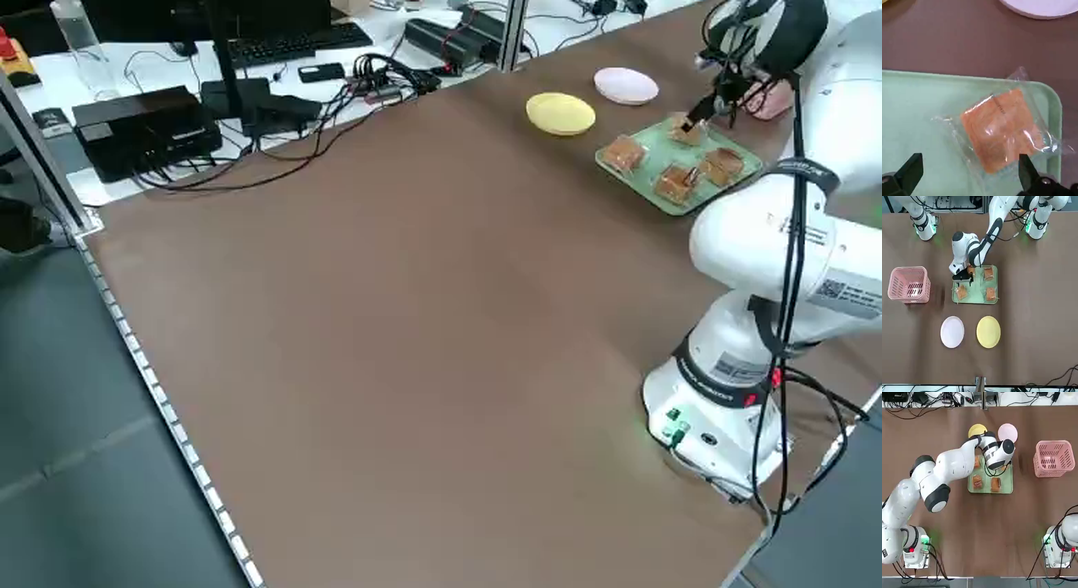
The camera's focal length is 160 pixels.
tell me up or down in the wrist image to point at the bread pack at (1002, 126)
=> up
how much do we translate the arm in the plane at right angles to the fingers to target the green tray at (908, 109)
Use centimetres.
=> left: 9.0 and up: 3.4
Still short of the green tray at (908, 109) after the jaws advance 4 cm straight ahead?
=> Yes.
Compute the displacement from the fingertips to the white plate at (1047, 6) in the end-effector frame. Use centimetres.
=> right: 10.1, up: 17.6 and forward: 9.6
